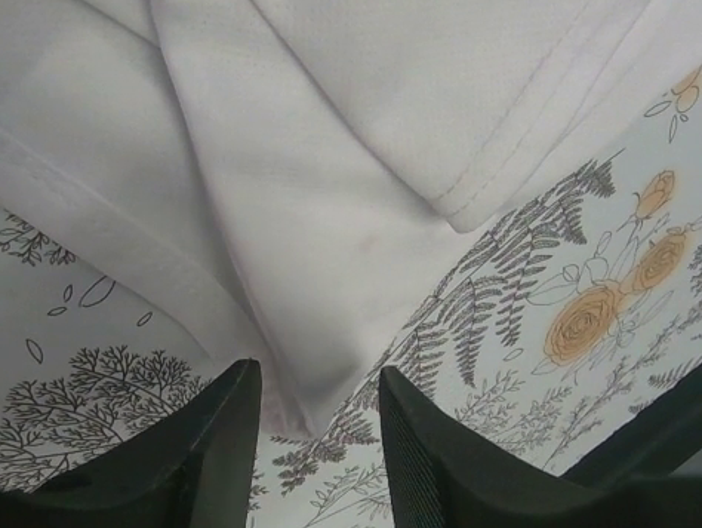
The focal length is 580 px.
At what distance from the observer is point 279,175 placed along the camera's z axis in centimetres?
12.3

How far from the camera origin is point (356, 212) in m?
0.136

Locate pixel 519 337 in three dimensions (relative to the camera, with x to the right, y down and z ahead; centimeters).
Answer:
(6.4, 2.8, 22.3)

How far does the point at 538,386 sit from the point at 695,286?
0.299 feet

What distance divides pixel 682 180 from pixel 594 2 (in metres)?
0.112

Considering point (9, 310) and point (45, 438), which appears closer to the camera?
point (9, 310)

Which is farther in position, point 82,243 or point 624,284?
point 624,284

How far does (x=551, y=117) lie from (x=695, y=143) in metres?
0.106

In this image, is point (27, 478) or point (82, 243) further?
point (27, 478)

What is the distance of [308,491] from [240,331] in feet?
0.287

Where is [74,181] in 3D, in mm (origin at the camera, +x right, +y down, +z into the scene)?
(-56, -17, 115)

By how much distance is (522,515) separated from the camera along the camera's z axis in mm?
43

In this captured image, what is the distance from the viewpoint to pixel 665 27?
14.9 cm

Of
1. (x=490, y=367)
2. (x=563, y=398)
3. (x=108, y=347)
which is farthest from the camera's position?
(x=563, y=398)

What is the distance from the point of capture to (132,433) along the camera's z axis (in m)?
0.155

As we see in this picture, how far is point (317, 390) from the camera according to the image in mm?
156

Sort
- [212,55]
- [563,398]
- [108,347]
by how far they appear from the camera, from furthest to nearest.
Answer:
[563,398], [108,347], [212,55]

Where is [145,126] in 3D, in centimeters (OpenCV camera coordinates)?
(-4.1, -2.8, 11.7)

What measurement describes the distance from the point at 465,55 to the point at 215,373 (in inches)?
3.99

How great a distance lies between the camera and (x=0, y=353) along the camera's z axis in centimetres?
12.5

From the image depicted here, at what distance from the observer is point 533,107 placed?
0.448ft

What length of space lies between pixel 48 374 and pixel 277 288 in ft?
0.193

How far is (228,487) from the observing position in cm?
10.2
